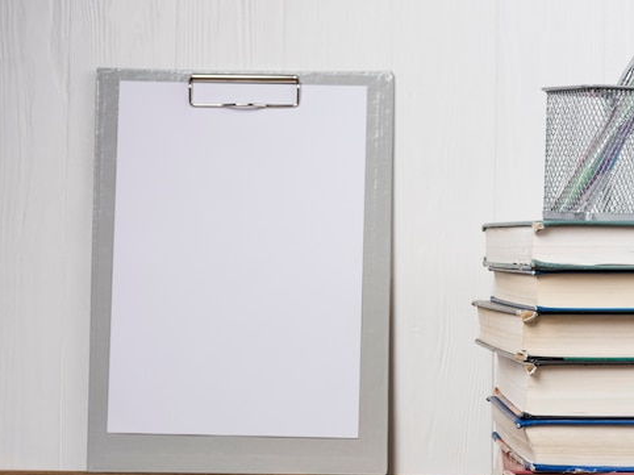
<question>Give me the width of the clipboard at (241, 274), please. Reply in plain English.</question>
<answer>Somewhere near 21.4 centimetres.</answer>
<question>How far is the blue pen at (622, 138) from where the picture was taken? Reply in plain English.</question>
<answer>Close to 104.2 centimetres.</answer>
